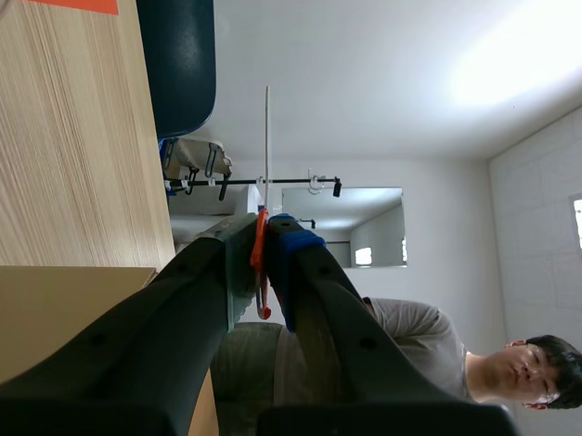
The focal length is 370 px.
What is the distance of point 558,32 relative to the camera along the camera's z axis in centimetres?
123.2

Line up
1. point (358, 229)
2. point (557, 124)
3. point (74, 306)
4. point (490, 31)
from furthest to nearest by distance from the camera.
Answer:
point (358, 229), point (557, 124), point (490, 31), point (74, 306)

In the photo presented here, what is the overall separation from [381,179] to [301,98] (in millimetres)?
1016

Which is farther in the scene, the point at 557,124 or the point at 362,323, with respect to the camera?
the point at 557,124

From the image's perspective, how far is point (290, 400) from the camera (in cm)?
103.1

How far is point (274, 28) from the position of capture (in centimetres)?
123.7

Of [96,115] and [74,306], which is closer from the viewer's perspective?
[74,306]

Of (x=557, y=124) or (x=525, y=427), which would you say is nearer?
(x=557, y=124)

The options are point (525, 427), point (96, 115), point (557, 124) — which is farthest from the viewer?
point (525, 427)

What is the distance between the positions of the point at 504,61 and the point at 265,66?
37.51 inches

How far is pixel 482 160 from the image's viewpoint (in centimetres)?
247.8

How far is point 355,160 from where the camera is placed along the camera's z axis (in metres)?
2.51

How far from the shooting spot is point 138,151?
0.45 meters

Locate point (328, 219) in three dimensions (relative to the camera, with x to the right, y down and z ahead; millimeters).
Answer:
(292, 10, 2854)

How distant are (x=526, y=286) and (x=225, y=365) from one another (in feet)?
6.23

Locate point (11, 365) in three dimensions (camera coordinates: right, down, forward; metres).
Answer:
(-0.110, 0.058, 0.143)

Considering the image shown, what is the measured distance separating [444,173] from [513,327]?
1.08 meters

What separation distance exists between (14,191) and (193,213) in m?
2.19

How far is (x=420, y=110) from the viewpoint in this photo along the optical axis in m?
1.80

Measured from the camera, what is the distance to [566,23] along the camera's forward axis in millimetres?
1197

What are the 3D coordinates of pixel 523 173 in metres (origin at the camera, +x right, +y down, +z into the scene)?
(1.396, -0.265, 2.125)

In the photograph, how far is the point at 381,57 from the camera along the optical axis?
1.39 m

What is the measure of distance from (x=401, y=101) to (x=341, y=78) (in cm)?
36.6
